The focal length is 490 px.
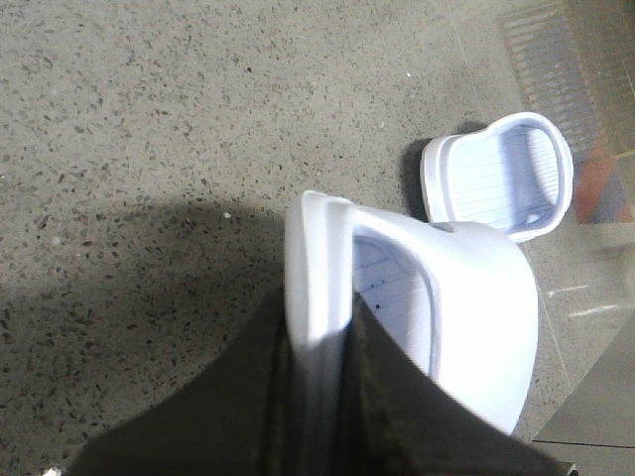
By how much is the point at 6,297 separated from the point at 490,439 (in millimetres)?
152

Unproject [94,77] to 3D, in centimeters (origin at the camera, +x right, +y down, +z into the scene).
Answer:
(-8.9, -5.5, 19.5)

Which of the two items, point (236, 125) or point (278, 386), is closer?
point (278, 386)

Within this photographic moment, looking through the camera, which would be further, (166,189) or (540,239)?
(540,239)

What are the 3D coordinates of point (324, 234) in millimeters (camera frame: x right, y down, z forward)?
(2, 5, 124)

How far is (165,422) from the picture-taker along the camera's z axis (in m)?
0.064

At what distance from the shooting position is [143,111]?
0.677ft

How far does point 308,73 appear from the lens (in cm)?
28.6

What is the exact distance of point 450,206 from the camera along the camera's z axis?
0.306m

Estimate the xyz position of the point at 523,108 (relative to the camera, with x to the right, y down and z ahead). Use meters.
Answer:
(0.214, -0.112, 0.512)

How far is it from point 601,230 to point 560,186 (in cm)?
19.2

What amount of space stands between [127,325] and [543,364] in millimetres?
341

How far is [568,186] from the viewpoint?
0.446 m

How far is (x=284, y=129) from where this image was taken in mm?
261

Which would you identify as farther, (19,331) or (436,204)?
(436,204)

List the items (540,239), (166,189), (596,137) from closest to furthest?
(166,189) < (540,239) < (596,137)

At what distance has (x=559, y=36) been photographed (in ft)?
2.234

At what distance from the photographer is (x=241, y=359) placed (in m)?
0.086

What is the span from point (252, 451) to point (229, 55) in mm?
224

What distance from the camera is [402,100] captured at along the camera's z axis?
0.351m

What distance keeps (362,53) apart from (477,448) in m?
0.305

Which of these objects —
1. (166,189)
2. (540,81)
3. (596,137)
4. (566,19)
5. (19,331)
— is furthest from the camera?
(566,19)

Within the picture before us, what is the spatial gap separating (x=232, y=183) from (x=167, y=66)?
0.060 m
